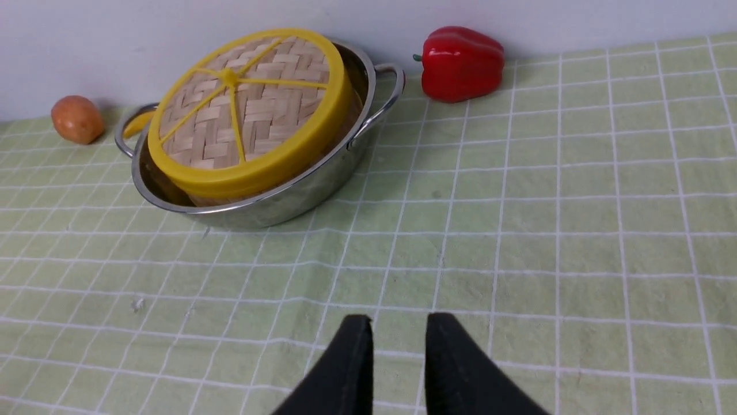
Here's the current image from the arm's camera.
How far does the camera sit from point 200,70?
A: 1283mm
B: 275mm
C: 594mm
C
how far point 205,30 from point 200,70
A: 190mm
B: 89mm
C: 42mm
B
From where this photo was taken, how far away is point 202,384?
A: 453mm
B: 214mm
A
